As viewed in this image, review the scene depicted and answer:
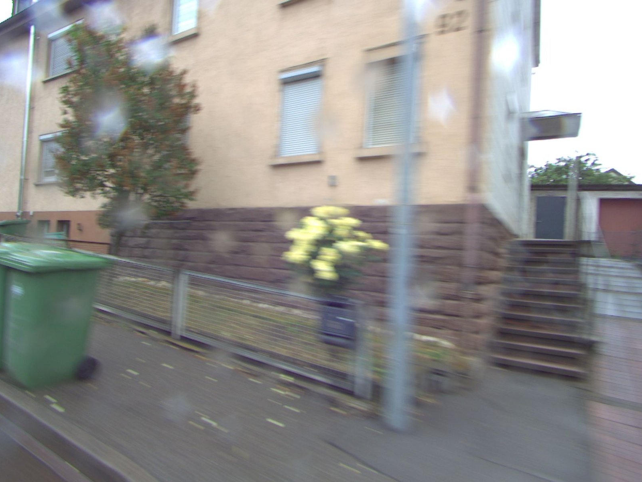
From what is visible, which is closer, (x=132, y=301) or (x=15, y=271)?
(x=15, y=271)

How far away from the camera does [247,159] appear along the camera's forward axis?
7281 millimetres

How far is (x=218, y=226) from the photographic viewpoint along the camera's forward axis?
7.47m

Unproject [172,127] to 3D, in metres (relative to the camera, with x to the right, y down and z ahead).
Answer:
(-2.13, -1.56, 5.68)

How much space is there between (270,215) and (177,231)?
244 cm

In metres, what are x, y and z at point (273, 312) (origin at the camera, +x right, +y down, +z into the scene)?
(-0.78, 1.13, 6.49)

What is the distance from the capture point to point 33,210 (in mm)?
11177

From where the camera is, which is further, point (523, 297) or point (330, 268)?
point (523, 297)

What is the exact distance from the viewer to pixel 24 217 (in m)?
11.4

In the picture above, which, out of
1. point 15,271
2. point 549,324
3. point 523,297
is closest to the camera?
point 15,271

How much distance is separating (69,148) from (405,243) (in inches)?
203

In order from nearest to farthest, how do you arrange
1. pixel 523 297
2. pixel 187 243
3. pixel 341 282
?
pixel 341 282, pixel 523 297, pixel 187 243

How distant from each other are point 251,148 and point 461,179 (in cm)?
377

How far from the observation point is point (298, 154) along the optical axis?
6797mm

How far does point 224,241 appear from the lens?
7396 millimetres

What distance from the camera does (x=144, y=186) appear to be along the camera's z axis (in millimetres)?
5295

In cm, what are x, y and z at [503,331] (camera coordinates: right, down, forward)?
(258, 124, 562)

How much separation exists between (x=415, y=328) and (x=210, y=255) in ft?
13.5

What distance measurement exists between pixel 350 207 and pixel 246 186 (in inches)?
86.3

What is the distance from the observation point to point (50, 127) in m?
11.0

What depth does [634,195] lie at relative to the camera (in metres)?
14.9

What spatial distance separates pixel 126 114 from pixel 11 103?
32.2ft

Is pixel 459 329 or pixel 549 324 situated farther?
pixel 549 324
